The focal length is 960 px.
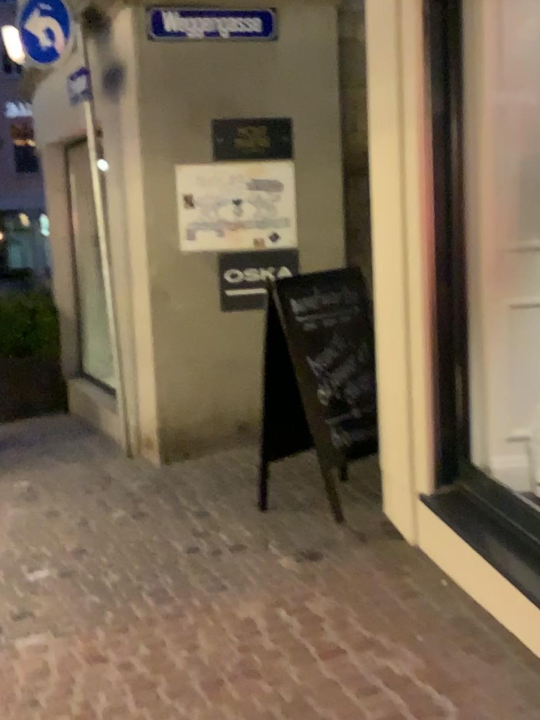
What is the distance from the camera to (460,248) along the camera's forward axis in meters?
4.01

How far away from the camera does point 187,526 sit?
4978mm

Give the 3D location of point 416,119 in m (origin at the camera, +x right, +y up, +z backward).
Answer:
(0.61, 1.01, -3.95)

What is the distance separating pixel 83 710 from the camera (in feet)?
9.93

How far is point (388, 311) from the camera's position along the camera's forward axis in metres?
4.37

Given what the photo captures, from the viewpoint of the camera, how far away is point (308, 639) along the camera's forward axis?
3.43m

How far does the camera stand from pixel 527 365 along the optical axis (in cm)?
399

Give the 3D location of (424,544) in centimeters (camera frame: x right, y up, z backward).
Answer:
(64, -76, -397)

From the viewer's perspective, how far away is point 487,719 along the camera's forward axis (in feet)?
8.79

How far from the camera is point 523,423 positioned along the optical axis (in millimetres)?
4026

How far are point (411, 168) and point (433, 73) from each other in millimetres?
395

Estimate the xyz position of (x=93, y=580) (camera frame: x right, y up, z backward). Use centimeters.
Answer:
(-77, -96, -427)

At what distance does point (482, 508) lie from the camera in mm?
3754
